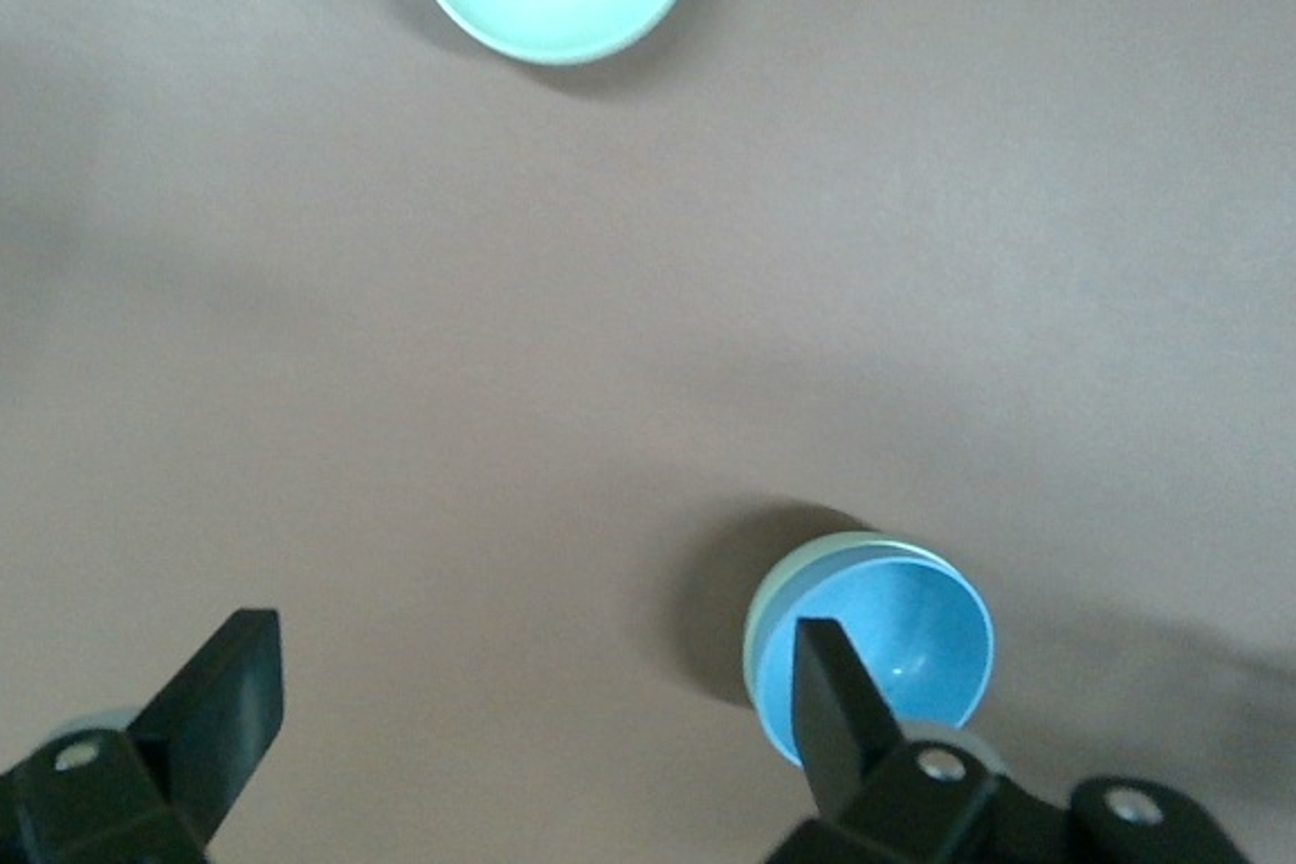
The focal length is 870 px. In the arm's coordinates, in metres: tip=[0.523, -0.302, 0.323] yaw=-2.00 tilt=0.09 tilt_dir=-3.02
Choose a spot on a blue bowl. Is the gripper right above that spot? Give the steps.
Blue bowl: at (913, 616)
Where the gripper would land: (546, 350)
Offset right in the image ≈ 0.205 m
Offset up in the image ≈ -0.157 m
Image right, in the arm's axes = (cos(yaw), sin(yaw)) = (cos(-2.00), sin(-2.00)) = (-0.416, -0.909)
Image up, in the arm's axes = (-sin(yaw), cos(yaw)) = (0.909, -0.416)
Move = offset right × image right + offset up × image up = 0.205 × (-0.416, -0.909) + (-0.157) × (0.909, -0.416) = (-0.228, -0.121) m
Goal = tip + move = (0.523, -0.302) + (-0.228, -0.121) = (0.295, -0.423) m
Length of the move = √((-0.228)² + (-0.121)²) = 0.258 m
Lined up (within 0.02 m)? 0.258 ≥ 0.02, so no
